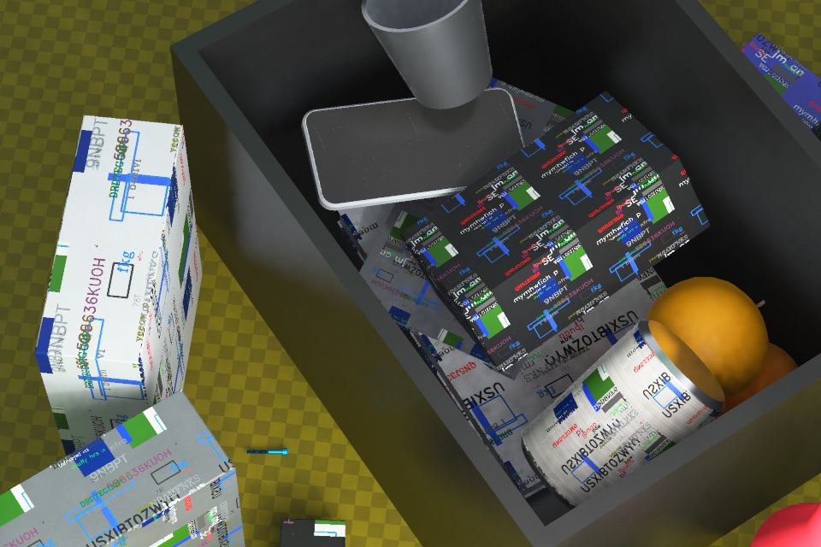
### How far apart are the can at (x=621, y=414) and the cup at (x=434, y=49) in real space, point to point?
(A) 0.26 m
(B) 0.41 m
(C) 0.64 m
(A)

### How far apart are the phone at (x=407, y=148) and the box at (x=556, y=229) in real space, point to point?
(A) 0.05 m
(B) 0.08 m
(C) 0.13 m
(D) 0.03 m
(C)

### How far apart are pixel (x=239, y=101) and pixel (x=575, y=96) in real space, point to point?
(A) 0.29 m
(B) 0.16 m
(A)

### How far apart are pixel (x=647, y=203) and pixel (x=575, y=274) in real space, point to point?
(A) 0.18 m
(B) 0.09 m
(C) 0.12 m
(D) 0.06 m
(D)

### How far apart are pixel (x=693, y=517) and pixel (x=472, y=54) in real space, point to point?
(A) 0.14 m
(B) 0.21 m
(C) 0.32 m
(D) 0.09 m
(C)

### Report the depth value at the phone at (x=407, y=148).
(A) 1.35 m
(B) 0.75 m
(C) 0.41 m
(A)

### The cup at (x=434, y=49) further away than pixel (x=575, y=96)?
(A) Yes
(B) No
(B)

